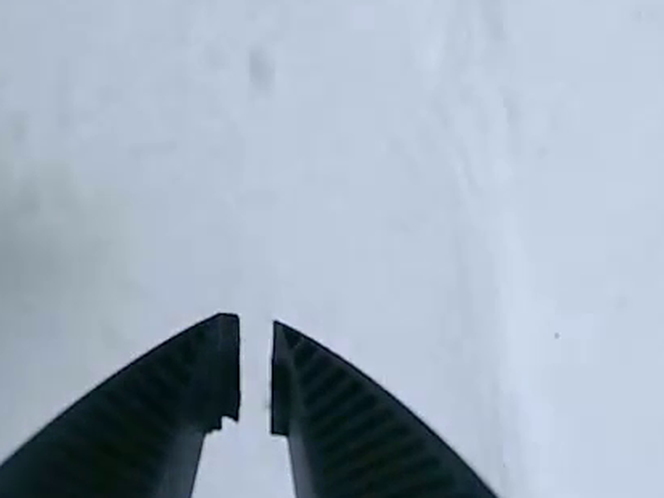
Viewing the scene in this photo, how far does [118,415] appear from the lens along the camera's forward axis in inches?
4.06

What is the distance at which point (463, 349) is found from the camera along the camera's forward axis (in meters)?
0.258

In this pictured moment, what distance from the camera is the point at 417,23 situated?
0.263m

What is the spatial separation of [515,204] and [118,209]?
0.141 m

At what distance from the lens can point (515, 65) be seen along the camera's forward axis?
0.263 m

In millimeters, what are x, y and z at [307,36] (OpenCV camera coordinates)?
(-9, -77, 262)

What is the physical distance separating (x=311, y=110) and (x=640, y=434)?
0.516 ft

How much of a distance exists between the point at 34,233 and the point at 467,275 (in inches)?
6.13

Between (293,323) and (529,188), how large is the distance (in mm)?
95

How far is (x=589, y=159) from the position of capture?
0.262m

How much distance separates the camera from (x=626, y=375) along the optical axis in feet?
0.849

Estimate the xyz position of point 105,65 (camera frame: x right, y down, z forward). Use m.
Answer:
(-0.083, -0.068, 0.261)

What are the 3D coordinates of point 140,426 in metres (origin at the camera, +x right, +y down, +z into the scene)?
(-0.027, 0.025, 0.101)

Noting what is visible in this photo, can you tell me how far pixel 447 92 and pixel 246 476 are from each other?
15.3 centimetres

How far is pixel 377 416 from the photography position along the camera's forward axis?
109mm

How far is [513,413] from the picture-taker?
25.7cm

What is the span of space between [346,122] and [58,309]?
124 millimetres

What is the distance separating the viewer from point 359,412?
0.110m
